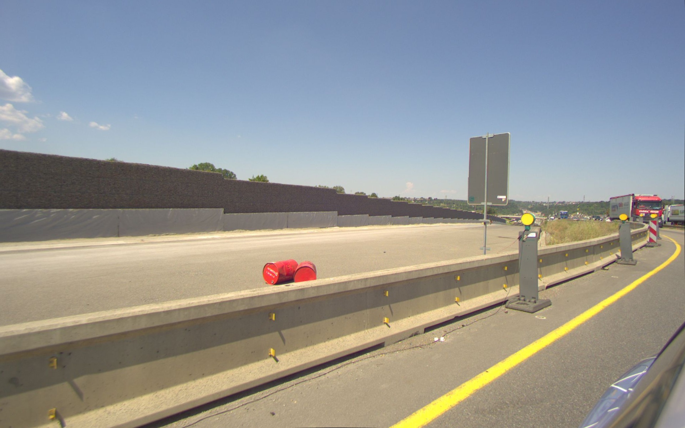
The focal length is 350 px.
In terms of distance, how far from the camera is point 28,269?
10.5 meters

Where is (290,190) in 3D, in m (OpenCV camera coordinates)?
(-5.31, -2.07, 39.75)

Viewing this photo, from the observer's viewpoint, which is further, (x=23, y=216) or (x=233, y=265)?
(x=23, y=216)

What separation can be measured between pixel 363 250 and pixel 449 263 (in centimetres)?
511

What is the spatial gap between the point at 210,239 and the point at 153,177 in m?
7.16

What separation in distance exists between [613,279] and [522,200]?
368 cm

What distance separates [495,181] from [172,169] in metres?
24.0

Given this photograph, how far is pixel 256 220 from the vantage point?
34712mm

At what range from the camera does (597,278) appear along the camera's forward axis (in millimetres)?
7983

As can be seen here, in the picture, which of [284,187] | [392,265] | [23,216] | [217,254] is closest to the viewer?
[392,265]

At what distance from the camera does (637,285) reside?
285 inches

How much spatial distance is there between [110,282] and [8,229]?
590 inches

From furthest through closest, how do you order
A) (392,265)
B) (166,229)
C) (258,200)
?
(258,200), (166,229), (392,265)

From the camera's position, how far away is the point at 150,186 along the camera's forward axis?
25566mm

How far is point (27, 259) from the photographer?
12.5 metres

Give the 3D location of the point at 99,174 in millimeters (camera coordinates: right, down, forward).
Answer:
(-15223, -2163, 22596)

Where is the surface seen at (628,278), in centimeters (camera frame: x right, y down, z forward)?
(653, 148, 797)

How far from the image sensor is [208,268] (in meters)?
11.6

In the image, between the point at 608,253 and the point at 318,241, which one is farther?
the point at 318,241

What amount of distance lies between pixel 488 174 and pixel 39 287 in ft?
39.4

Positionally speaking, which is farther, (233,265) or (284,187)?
(284,187)

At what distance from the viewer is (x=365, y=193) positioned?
56896 millimetres

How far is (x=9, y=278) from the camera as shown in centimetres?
926
